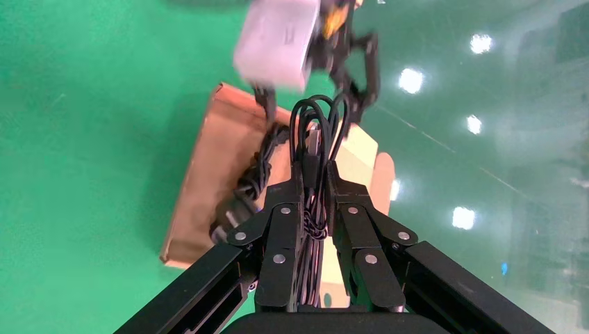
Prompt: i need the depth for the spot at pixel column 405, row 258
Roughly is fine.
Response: approximately 9 cm

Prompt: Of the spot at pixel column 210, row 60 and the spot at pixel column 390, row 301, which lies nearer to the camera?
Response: the spot at pixel column 390, row 301

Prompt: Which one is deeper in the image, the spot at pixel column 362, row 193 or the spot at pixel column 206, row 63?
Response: the spot at pixel column 206, row 63

